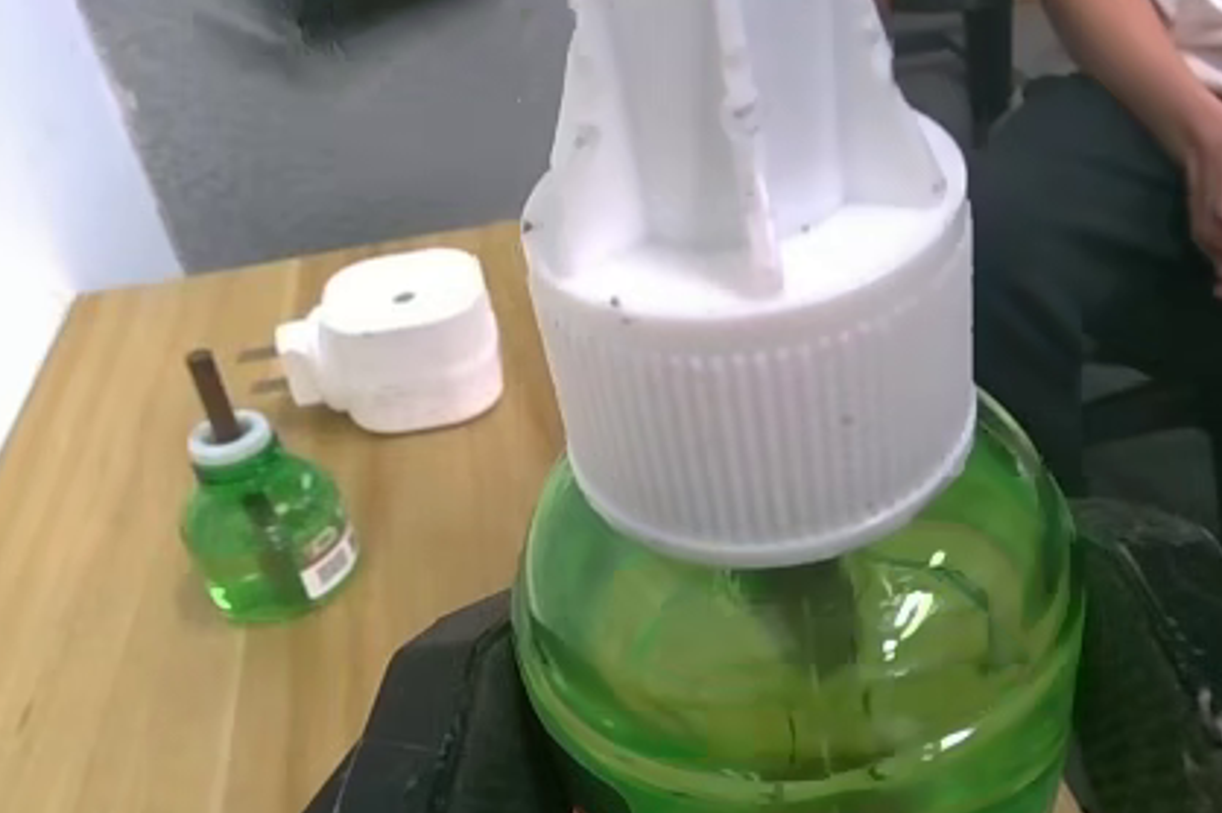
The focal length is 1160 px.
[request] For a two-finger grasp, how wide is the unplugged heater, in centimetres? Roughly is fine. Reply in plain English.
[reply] To grasp the unplugged heater, the gripper must open about 8 cm.
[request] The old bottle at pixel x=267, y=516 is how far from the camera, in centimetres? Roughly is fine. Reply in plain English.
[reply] The camera is separated from the old bottle at pixel x=267, y=516 by 31 cm.
